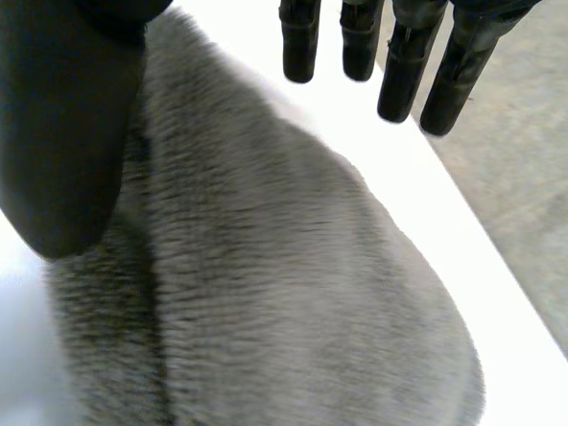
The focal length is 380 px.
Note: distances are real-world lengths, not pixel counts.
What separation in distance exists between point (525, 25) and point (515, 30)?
1.4cm

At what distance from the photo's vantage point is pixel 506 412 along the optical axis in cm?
33.1

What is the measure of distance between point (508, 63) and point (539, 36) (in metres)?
0.06

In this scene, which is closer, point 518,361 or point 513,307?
point 518,361

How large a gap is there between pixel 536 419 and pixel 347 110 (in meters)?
0.39

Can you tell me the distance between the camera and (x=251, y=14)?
44.9 cm

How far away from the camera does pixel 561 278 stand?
0.55m

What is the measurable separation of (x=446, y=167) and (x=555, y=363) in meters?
0.35

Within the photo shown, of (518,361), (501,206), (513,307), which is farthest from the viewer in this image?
(501,206)

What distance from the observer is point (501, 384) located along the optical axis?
0.35m

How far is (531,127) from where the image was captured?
59.7cm

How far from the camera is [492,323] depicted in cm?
42.3

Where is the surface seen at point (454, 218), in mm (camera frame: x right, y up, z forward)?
(249, -8, 549)

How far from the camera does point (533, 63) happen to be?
23.61 inches

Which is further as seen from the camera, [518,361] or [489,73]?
[489,73]

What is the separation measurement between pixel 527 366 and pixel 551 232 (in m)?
0.24

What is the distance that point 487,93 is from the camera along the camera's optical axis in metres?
0.65

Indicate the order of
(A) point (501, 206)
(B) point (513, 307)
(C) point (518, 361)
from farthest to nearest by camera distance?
(A) point (501, 206), (B) point (513, 307), (C) point (518, 361)

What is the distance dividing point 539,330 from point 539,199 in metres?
0.20

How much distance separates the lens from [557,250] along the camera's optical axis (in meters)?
0.56

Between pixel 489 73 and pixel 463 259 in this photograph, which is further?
pixel 489 73

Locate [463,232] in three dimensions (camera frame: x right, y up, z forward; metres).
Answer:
(0.260, -0.028, 0.543)

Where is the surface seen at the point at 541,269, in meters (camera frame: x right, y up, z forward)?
(0.394, -0.086, 0.572)
